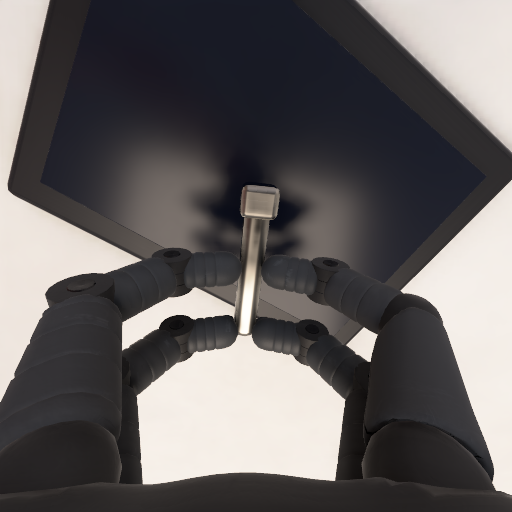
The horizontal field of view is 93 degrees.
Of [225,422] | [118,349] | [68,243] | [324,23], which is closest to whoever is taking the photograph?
[118,349]

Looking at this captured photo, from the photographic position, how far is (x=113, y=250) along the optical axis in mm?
179

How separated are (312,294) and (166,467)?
13.09 inches

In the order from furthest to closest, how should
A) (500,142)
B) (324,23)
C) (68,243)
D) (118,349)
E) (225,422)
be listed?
(225,422), (68,243), (500,142), (324,23), (118,349)

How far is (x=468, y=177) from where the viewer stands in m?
0.150

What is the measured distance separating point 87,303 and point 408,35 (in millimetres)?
198

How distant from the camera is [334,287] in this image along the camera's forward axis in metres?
0.094

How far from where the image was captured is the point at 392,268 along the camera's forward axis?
0.572ft

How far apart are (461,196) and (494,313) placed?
130 mm

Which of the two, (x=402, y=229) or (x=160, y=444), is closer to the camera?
(x=402, y=229)

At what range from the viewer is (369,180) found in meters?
0.149

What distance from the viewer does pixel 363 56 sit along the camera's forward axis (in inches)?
4.95

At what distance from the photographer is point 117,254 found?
0.593 ft

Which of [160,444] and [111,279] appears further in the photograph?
[160,444]

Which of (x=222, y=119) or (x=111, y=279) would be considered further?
(x=222, y=119)

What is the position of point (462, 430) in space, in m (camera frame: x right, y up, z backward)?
(0.034, -0.029, -0.040)

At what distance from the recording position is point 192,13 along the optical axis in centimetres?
11.6

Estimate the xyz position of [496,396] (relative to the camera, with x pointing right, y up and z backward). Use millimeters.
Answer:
(253, -148, -254)

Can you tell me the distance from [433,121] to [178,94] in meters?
0.144

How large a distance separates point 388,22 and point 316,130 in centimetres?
6.6

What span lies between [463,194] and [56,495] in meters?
0.211

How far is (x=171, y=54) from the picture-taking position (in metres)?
0.122

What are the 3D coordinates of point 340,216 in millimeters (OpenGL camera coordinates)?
(55, 26, -158)
